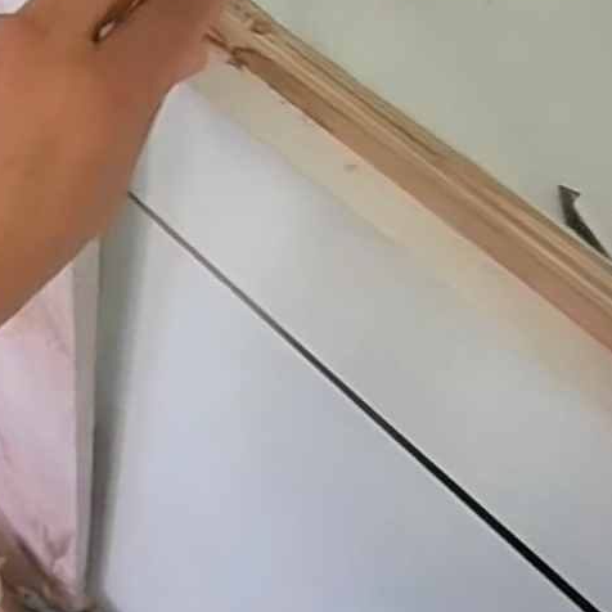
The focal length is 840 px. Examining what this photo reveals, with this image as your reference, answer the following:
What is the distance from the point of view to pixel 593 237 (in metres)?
0.410

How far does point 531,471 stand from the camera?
353 mm

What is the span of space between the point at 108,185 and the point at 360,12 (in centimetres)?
24.6

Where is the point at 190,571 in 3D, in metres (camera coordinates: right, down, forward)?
(-0.193, 0.431, 1.407)

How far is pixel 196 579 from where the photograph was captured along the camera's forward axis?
4.616ft

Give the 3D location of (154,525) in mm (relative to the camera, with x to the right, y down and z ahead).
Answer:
(-254, 361, 1407)

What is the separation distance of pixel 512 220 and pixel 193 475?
3.856 feet

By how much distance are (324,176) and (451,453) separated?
5.25 inches

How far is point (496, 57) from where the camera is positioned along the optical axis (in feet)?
1.585

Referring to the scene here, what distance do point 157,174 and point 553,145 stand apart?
0.209 metres

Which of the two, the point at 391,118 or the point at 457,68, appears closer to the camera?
the point at 391,118

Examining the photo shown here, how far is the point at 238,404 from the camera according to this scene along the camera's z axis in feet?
4.519

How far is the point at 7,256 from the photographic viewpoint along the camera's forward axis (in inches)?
8.40

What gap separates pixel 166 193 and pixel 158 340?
1011 millimetres

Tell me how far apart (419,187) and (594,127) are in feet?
0.660

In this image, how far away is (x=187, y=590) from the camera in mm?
1405

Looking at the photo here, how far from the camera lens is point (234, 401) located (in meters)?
1.384

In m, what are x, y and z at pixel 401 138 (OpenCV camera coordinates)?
(0.033, -0.060, 0.308)

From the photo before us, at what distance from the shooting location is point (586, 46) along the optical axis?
49.6cm

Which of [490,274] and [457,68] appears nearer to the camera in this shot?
[490,274]
